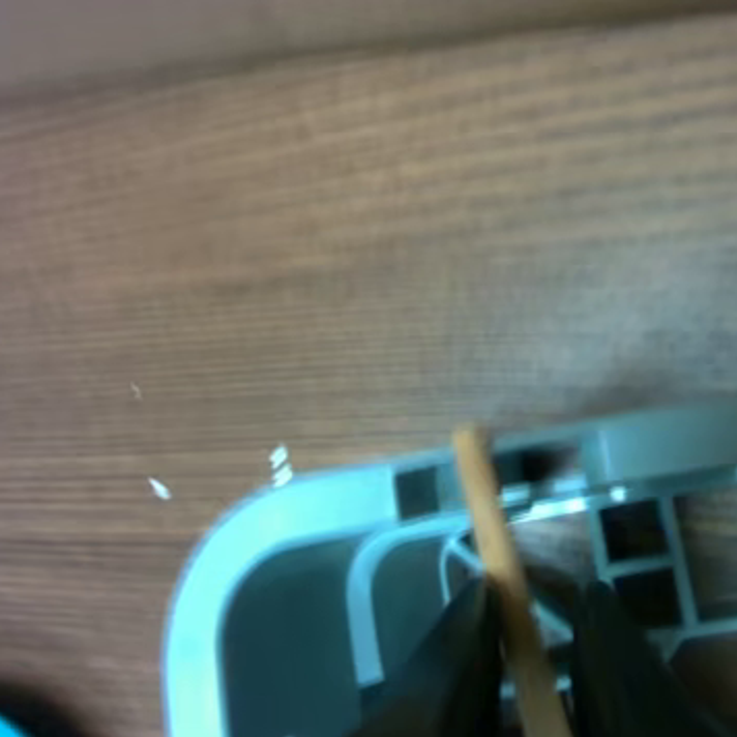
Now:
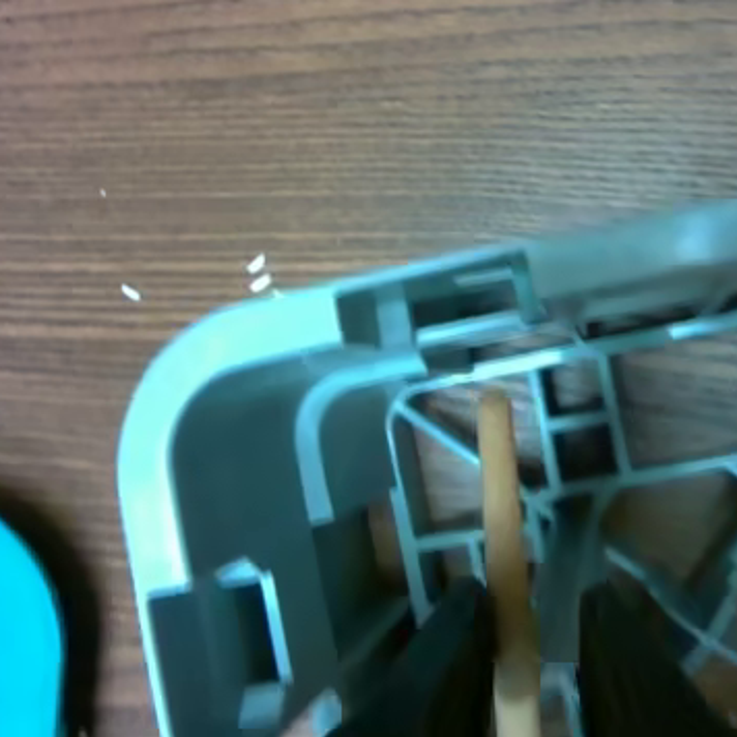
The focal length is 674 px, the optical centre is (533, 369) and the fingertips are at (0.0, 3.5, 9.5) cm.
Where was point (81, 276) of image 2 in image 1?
[116, 469]
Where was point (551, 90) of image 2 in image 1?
[560, 274]
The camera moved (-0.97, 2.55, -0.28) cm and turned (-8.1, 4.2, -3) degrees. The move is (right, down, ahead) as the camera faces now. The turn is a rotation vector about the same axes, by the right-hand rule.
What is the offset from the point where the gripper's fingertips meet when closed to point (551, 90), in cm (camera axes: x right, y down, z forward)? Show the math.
Same point in image 1: (560, 274)
Lens distortion: small
With the camera's turn undone = (560, 274) rotated by (8.1, -4.2, 3) degrees = (518, 175)
Parallax in y = 175 - 90 = 85 px
Pixels from centre = 175 - 369 = -194 px
Depth = (focal length × move down - pixels from centre × move ahead) / parallax = (674 × 2.55 - (-194) × (-0.28)) / 85 = (1718.7 - 54.32) / 85 = 1664.38 / 85 = 19.6 cm
Right of the camera = (x - centre x) × depth / focal length = (551 - 533) × 19.6 / 674 = 0.5 cm
Down from the camera = (y - centre y) × depth / focal length = (90 - 369) × 19.6 / 674 = -8.1 cm
From the fingertips = (right, down, depth) - fingertips = (0.5, -8.1, 19.6) - (0.0, 3.5, 9.5) = (0.5, -11.6, 10.1) cm
Would closing now pinch that exact spot? no
